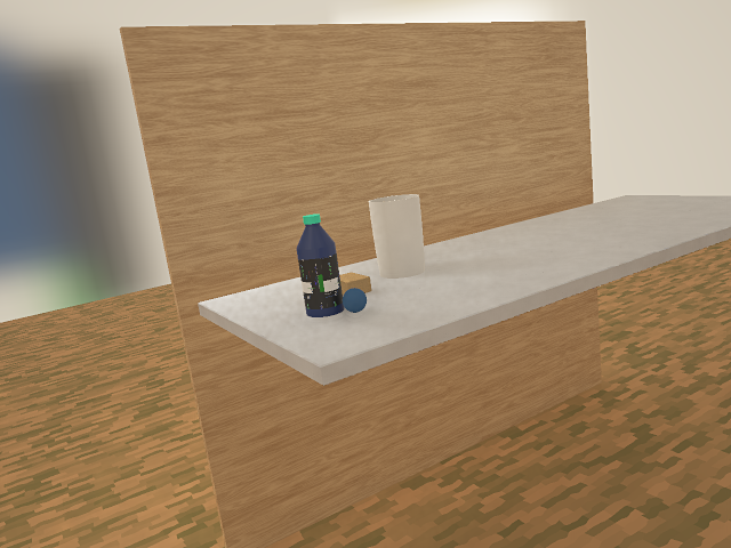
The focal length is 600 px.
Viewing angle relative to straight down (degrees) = 78
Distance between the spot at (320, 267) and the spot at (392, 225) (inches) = 10.2
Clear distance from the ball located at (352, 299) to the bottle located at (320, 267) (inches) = 0.3
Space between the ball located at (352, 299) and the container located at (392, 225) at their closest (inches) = 8.3
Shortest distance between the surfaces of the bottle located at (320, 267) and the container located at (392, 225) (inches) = 7.6
